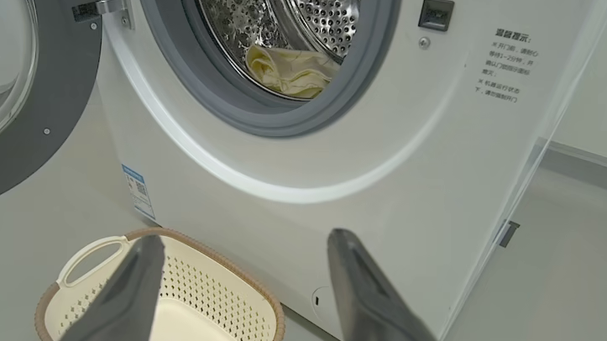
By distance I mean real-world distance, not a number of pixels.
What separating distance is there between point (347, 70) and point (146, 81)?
329 mm

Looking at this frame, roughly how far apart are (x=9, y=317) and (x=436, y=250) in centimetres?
66.0

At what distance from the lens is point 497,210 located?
35.8 cm

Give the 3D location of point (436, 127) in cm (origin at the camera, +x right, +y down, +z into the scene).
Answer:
(10.5, -3.4, 35.1)

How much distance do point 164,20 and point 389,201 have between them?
13.60 inches

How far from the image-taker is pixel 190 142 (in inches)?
23.07

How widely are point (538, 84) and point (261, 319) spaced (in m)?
0.405

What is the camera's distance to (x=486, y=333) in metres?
0.654

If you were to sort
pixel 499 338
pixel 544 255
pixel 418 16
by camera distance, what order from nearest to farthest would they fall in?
pixel 418 16
pixel 499 338
pixel 544 255

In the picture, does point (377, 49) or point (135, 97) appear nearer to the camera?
point (377, 49)

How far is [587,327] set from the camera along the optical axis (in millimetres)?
679

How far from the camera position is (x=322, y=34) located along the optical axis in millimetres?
690

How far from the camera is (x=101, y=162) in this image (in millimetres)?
966

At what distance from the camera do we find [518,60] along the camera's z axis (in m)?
0.295

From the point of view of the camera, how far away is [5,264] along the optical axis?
2.288 ft

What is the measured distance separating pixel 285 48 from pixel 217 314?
1.397 ft

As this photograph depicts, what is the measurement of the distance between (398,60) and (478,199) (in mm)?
132

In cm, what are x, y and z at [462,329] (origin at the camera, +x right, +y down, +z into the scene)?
(23.8, 24.1, 65.2)

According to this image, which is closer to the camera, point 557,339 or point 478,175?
point 478,175

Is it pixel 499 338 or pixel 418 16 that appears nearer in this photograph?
pixel 418 16

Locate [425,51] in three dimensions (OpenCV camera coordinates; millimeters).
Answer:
(94, -93, 344)

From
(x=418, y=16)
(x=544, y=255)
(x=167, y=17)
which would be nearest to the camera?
(x=418, y=16)

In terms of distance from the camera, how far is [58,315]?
496mm
